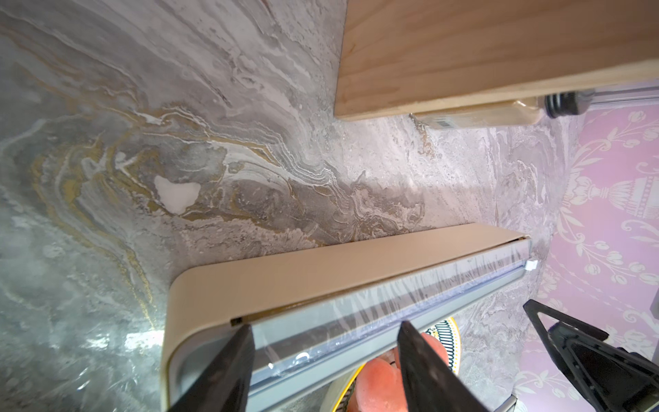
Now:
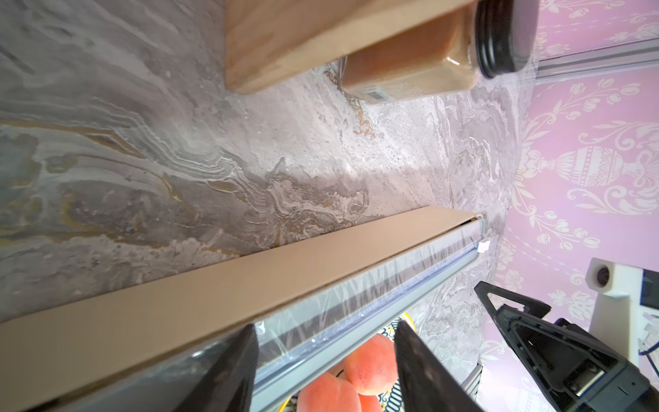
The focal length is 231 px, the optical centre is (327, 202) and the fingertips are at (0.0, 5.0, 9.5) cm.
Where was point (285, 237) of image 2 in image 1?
[358, 236]
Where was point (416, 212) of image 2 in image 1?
[465, 227]
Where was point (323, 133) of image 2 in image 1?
[395, 152]
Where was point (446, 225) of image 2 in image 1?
[496, 241]
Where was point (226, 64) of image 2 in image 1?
[336, 99]
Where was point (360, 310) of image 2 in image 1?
[420, 303]
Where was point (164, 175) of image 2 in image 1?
[288, 179]
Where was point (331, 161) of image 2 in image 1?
[398, 176]
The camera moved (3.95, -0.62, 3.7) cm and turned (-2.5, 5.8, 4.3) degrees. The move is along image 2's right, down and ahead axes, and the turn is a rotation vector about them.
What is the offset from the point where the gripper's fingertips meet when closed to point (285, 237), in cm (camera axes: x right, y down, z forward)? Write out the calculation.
Match in image 1: (358, 236)
Lens distortion: small
Without the rotation = (358, 236) rotated by (2.5, -5.8, -4.3) degrees = (336, 224)
Disparity in x = 336 - 285 = 51 px
Pixels from centre = 336 - 327 = 9 px
Depth = (focal length · move right - pixels from centre · move ahead) / disparity = (231 · 3.95 - 9 · 3.7) / 51 = (912.45 - 33.3) / 51 = 879.15 / 51 = 17.2 cm
Right of the camera = (x - centre x) · depth / focal length = (285 - 327) · 17.2 / 231 = -3.1 cm
Down from the camera = (y - centre y) · depth / focal length = (237 - 202) · 17.2 / 231 = 2.6 cm
Offset = (right, down, depth) - fingertips = (-3.1, 2.6, 17.2) - (0.0, 5.0, 9.5) = (-3.1, -2.4, 7.7) cm
Between the fingers? no
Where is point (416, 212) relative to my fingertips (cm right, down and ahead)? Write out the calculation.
Match in image 1: (465, 227)
Lens distortion: small
Without the rotation = (465, 227) rotated by (2.5, -5.8, -4.3) degrees = (436, 207)
Disparity in x = 436 - 416 = 20 px
Pixels from centre = 436 - 327 = 109 px
Depth = (focal length · move right - pixels from centre · move ahead) / disparity = (231 · 3.95 - 109 · 3.7) / 20 = (912.45 - 403.3) / 20 = 509.15 / 20 = 25.5 cm
Right of the camera = (x - centre x) · depth / focal length = (416 - 327) · 25.5 / 231 = 9.8 cm
Down from the camera = (y - centre y) · depth / focal length = (212 - 202) · 25.5 / 231 = 1.1 cm
Offset = (right, down, depth) - fingertips = (9.8, 1.1, 25.5) - (0.0, 5.0, 9.5) = (9.8, -3.9, 16.0) cm
Between the fingers? no
